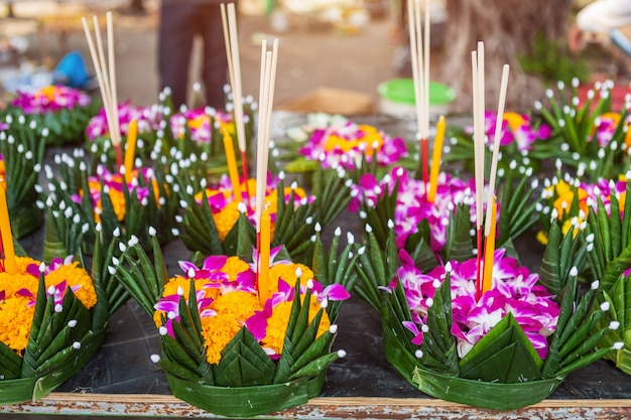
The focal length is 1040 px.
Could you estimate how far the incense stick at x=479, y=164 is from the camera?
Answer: 1002mm
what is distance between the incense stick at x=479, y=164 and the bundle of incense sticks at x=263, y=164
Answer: 213mm
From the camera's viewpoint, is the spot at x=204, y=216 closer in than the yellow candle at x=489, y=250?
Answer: no
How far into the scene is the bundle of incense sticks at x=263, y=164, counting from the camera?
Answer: 1038mm
